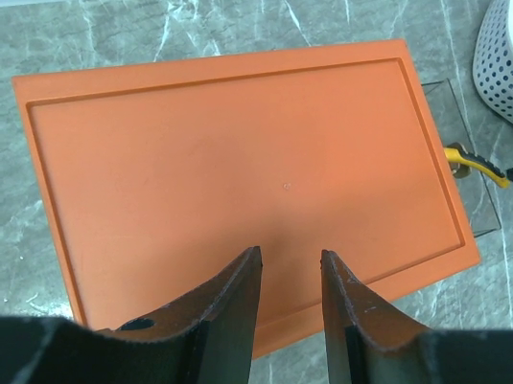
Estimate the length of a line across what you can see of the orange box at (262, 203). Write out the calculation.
Real span ≈ 23.3 cm
Endpoints: (50, 225), (455, 185)
Apparent span = √((455 - 50)² + (225 - 185)²) = 407 px
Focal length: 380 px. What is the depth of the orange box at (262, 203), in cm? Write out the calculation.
Depth = focal length × real span / apparent span = 380 × 23.3 / 407 = 21.8 cm
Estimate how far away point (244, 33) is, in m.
0.382
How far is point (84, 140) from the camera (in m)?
0.180
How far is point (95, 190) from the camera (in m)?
0.178
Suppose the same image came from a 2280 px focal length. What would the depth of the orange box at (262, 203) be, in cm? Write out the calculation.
Depth = focal length × real span / apparent span = 2280 × 23.3 / 407 = 130.5 cm
